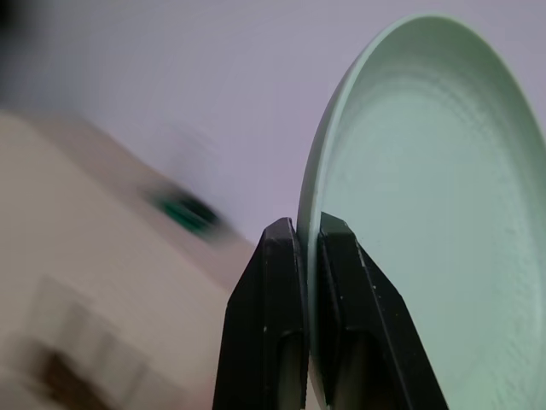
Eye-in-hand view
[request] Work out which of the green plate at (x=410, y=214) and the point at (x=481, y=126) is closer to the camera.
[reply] the green plate at (x=410, y=214)
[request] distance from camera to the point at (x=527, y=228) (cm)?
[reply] roughly 18.7cm
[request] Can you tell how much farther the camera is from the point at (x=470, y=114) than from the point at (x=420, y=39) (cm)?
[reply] roughly 3.6cm
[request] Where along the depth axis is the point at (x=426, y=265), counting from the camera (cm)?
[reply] roughly 14.1cm
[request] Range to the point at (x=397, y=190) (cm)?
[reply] roughly 13.4cm
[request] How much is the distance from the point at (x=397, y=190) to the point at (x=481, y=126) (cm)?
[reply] roughly 7.6cm
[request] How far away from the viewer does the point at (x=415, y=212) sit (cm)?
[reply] roughly 13.9cm
